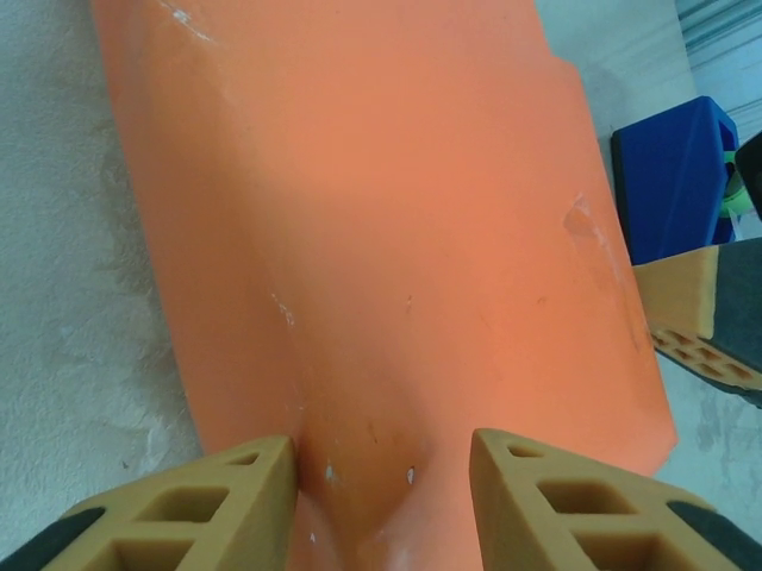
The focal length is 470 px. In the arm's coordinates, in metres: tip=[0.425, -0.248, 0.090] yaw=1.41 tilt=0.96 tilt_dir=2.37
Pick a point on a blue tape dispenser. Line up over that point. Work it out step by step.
Blue tape dispenser: at (673, 179)
Where the gripper would land: (376, 451)
Gap right in the picture ≈ 0.279 m
Gap up in the picture ≈ 0.167 m
Picture right, in the arm's axes = (cos(yaw), sin(yaw)) = (cos(1.41), sin(1.41)) = (0.160, 0.987)
Picture up, in the arm's axes = (-sin(yaw), cos(yaw)) = (-0.987, 0.160)
Move = gap right × picture right + gap up × picture up = 0.279 × (0.160, 0.987) + 0.167 × (-0.987, 0.160) = (-0.120, 0.302) m
Target = tip + move = (0.425, -0.248) + (-0.120, 0.302) = (0.305, 0.054) m
Length of the move = √((-0.120)² + 0.302²) = 0.325 m
Already lined up (within 0.02 m)? 0.325 ≥ 0.02, so no
